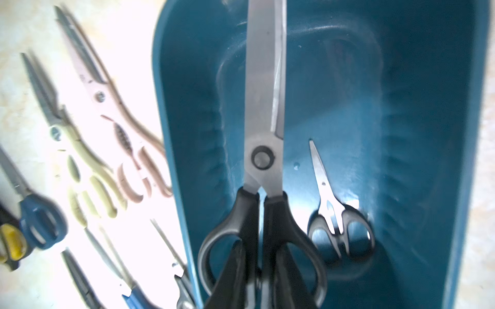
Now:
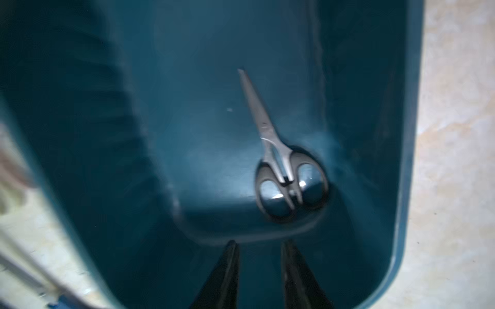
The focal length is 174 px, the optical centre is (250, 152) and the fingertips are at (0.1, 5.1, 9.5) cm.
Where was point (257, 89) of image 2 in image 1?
[322, 157]
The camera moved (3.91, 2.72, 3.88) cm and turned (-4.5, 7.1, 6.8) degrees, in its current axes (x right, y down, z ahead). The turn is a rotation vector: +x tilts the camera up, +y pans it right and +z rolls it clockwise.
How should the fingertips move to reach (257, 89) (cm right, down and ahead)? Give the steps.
In image 1: (322, 157)
Lens distortion: small, but non-square pixels can throw off triangulation
Depth ≈ 12.5 cm
Right of the camera ≈ 0.5 cm
Down from the camera ≈ -4.2 cm
Offset = (right, down, depth) - fingertips = (0.5, -4.2, 12.5) - (0.1, 5.1, 9.5) = (0.4, -9.3, 3.0) cm
Between the fingers? no
